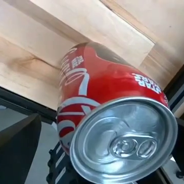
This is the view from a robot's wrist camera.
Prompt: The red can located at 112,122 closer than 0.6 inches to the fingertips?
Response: no

